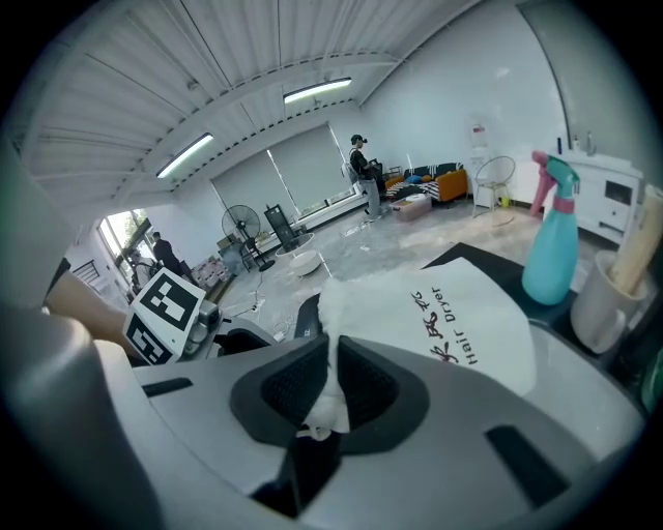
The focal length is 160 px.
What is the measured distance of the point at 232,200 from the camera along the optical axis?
3.569 metres

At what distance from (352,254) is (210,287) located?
3514 mm

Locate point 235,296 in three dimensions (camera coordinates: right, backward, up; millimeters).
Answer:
(-1842, -2621, -654)

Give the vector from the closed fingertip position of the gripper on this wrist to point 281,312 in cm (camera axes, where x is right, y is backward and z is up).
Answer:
(-59.3, -158.0, -52.1)

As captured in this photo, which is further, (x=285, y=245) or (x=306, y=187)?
(x=306, y=187)

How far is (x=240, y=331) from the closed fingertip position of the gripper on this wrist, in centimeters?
15.6

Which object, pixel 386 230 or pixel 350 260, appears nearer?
pixel 350 260

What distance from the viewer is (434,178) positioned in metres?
2.430

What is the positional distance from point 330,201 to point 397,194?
182.0 centimetres

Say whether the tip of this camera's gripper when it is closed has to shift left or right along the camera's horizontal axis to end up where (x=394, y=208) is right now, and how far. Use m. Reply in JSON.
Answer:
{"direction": "right", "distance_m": 0.966}

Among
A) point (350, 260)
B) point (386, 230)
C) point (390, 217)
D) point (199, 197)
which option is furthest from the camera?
point (199, 197)

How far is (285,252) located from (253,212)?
1.327 meters

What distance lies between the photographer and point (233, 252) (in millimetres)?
3435

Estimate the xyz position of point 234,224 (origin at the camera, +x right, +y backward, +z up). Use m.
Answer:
(-2.102, -2.946, 0.799)

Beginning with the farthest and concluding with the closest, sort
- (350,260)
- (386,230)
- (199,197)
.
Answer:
(199,197) → (386,230) → (350,260)

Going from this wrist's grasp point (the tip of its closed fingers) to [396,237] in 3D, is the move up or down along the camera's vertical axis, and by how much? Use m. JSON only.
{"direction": "up", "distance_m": 0.380}

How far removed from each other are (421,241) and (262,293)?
7.592 ft

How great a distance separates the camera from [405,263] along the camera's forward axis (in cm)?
150.4

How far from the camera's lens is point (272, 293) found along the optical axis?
2130 mm

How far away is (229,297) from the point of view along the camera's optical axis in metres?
2.704

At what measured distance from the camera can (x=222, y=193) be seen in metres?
3.432

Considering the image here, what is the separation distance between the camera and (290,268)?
2608mm

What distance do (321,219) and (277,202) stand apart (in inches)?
50.26

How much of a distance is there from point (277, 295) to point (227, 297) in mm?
1567

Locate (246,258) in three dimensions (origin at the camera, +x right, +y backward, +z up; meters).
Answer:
(-2.195, -3.610, 0.087)

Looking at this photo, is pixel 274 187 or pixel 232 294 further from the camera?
pixel 274 187

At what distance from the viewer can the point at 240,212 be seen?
2701mm
